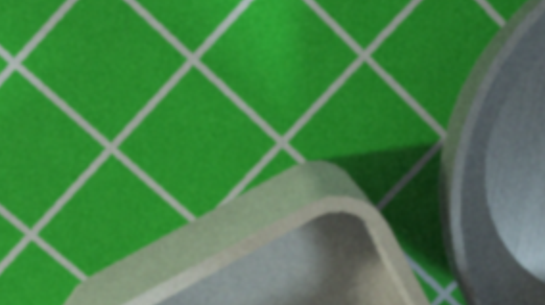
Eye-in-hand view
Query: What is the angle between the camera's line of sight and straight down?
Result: 8°
